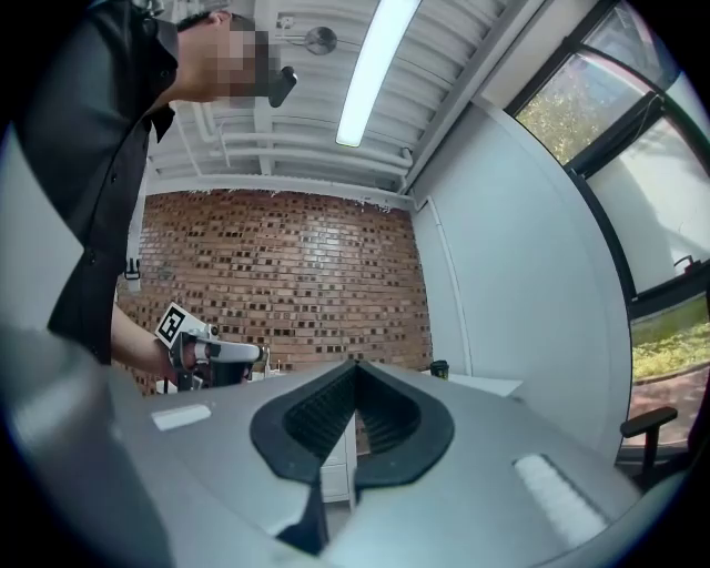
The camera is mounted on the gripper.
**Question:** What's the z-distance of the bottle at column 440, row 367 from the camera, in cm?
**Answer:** 64 cm

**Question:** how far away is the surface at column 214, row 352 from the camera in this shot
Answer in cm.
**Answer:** 20 cm

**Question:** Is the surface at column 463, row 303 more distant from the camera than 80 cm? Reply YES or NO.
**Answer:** YES

